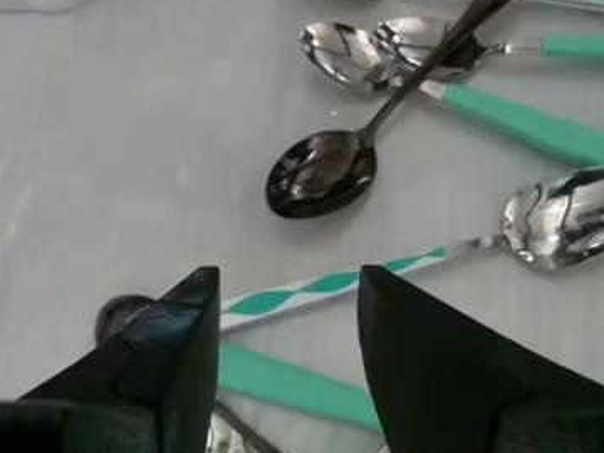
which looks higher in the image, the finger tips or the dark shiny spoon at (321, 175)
The dark shiny spoon at (321, 175)
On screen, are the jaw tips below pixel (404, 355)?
No
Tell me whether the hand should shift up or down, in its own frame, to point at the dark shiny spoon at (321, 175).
Down
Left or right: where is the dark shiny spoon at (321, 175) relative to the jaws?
Right
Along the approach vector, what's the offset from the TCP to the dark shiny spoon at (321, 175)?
Approximately 15.2 cm
